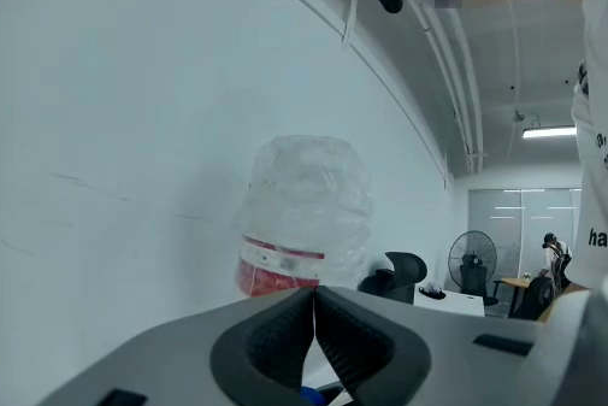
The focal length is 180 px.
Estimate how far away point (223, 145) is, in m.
0.39
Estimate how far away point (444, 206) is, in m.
2.27
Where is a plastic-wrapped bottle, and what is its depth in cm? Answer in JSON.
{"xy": [307, 206], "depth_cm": 25.4}
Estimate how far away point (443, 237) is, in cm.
226.6
